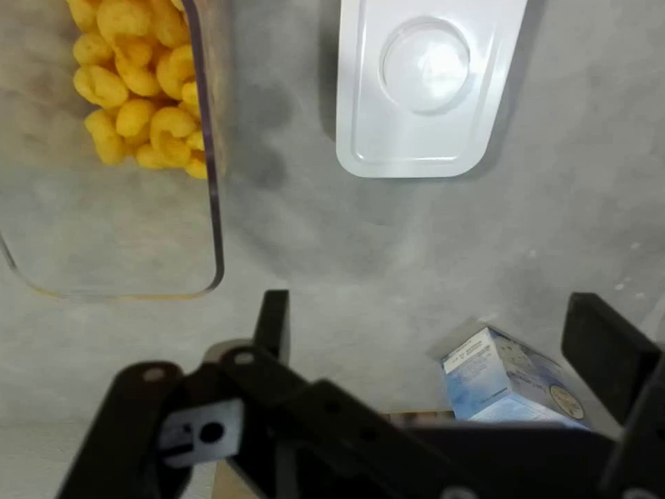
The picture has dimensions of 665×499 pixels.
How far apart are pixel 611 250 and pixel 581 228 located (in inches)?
1.85

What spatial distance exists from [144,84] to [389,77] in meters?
0.158

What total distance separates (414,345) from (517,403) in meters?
0.125

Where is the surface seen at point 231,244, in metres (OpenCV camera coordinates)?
(-0.087, -0.004, 0.441)

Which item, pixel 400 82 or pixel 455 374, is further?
pixel 455 374

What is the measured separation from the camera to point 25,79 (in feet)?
1.110

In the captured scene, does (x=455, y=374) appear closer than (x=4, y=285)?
No

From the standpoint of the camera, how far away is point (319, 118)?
0.367m

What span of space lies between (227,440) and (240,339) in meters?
0.419

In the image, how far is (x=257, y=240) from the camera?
439mm

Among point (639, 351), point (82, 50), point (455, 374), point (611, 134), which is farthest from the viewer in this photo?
point (455, 374)

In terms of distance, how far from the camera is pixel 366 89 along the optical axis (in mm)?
352

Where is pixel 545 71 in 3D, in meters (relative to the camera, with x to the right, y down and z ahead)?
(0.148, -0.124, 0.351)

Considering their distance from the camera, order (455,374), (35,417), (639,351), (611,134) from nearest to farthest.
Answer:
1. (639,351)
2. (611,134)
3. (455,374)
4. (35,417)

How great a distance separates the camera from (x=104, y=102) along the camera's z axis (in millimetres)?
322

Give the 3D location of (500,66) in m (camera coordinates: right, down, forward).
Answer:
(0.114, -0.124, 0.344)

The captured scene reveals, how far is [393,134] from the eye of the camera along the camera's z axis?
14.76 inches

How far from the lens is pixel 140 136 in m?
0.337

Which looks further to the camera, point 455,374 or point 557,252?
point 455,374

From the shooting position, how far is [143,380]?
10.3cm

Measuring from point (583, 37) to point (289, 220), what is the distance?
0.822 feet

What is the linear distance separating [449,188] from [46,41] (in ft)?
0.985

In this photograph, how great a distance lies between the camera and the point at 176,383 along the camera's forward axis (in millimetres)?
104
